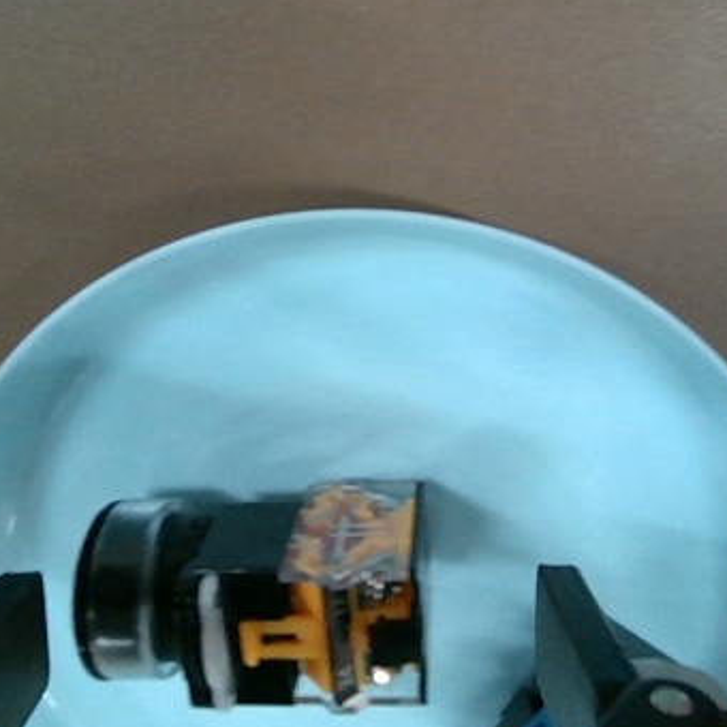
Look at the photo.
**Question:** Does the orange switch @ (x=311, y=614) appear to the left or to the right of the light blue plate @ (x=514, y=370) in the frame?
**Answer:** left

**Question:** Relative to the photo, should the orange switch @ (x=311, y=614) be pushed down or up so it arrives at the light blue plate @ (x=514, y=370)?
**Answer:** up

